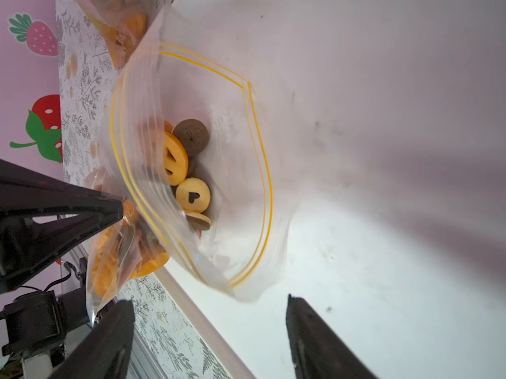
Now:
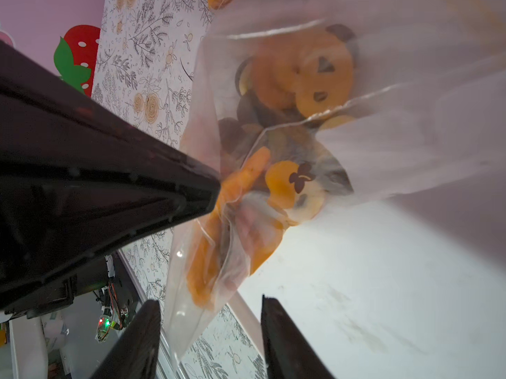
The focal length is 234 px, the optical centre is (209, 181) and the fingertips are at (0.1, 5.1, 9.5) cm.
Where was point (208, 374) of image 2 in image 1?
[177, 366]
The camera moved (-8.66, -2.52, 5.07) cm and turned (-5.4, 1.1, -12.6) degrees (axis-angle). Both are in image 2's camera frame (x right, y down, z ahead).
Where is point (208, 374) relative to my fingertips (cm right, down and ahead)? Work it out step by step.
Match in image 1: (177, 366)
Lens distortion: small
With the camera's turn undone = (177, 366) rotated by (5.4, -1.1, 12.6) degrees = (140, 322)
Disparity in x = 140 - 208 = -68 px
Pixels from centre = 140 - 209 = -69 px
Depth = (focal length * move right - pixels from centre * move ahead) / disparity = (234 * (-8.66) - (-69) * 5.07) / (-68) = (-2026.44 - (-349.83)) / (-68) = -1676.61 / (-68) = 24.7 cm
Right of the camera ~ -0.1 cm
Down from the camera ~ 19.0 cm
From the fingertips = (right, down, depth) - fingertips = (-0.1, 19.0, 24.7) - (0.1, 5.1, 9.5) = (-0.2, 13.9, 15.2) cm
Would the fingertips close on that exact spot? no
